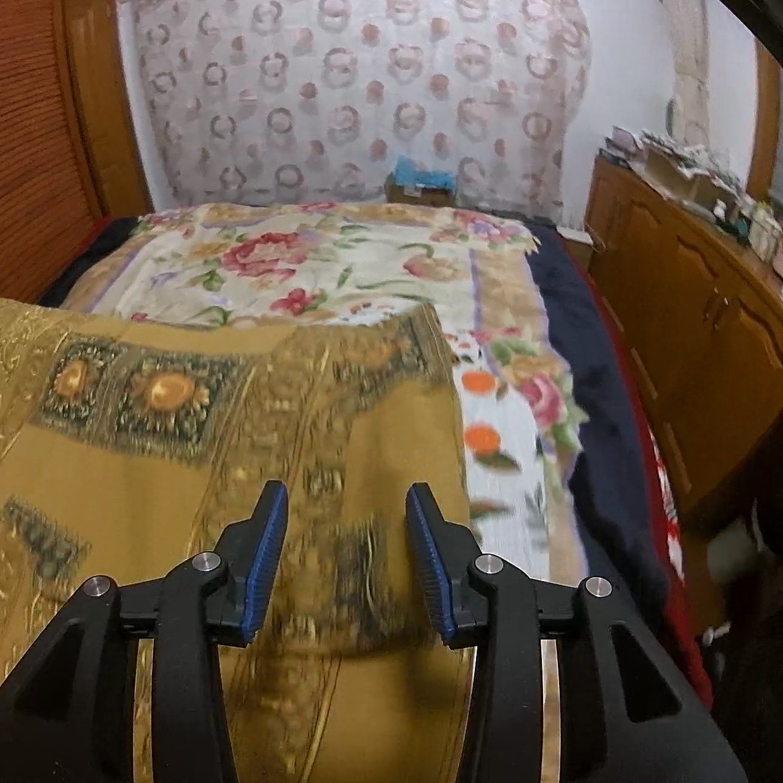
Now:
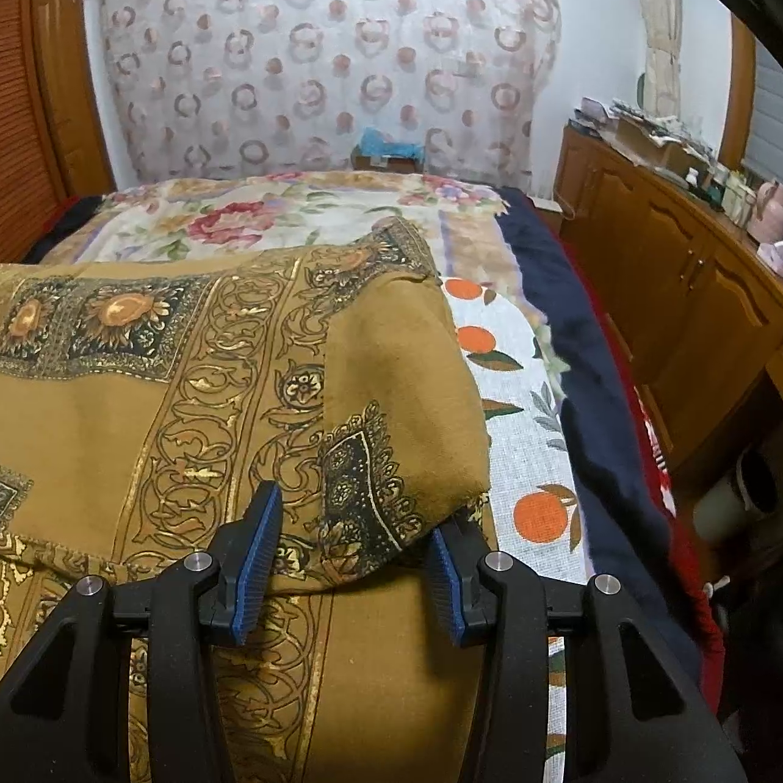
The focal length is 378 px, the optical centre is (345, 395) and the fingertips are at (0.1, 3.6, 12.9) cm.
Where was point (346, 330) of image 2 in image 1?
[366, 435]
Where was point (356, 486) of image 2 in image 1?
[360, 582]
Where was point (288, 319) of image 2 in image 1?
[316, 417]
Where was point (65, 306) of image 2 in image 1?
[110, 375]
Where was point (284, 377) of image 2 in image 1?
[311, 474]
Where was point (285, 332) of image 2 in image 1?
[313, 430]
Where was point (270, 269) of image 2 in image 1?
[301, 359]
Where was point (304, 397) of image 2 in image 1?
[327, 495]
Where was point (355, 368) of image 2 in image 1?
[369, 479]
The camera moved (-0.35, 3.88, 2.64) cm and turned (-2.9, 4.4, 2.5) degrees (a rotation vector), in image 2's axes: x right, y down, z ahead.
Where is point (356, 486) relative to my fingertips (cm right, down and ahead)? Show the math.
In image 1: (360, 582)
Lens distortion: too large to triangulate
Depth by eye: about 10.8 cm
Right of the camera = (x - centre x) * depth / focal length = (356 - 345) * 10.8 / 378 = 0.3 cm
Down from the camera = (y - centre y) * depth / focal length = (486 - 395) * 10.8 / 378 = 2.6 cm
From the fingertips = (right, down, depth) - fingertips = (0.3, 2.6, 10.8) - (0.1, 3.6, 12.9) = (0.2, -1.0, -2.1) cm
Would closing now pinch that exact spot? maybe
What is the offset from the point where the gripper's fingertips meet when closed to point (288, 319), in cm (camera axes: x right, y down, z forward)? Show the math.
In image 1: (316, 417)
Lens distortion: small
Corrected for the turn = (316, 417) rotated by (2.9, -4.4, -2.5) degrees = (287, 400)
Parallax in y = 400 - 319 = 81 px
Pixels from centre = 400 - 395 = 5 px
Depth = (focal length * move down - pixels from centre * move ahead) / parallax = (378 * 3.88 - 5 * 2.64) / 81 = (1466.64 - 13.2) / 81 = 1453.44 / 81 = 17.9 cm
Right of the camera = (x - centre x) * depth / focal length = (288 - 345) * 17.9 / 378 = -2.7 cm
Down from the camera = (y - centre y) * depth / focal length = (319 - 395) * 17.9 / 378 = -3.6 cm
From the fingertips = (right, down, depth) - fingertips = (-2.7, -3.6, 17.9) - (0.1, 3.6, 12.9) = (-2.8, -7.2, 5.0) cm
Would closing now pinch that exact spot? no
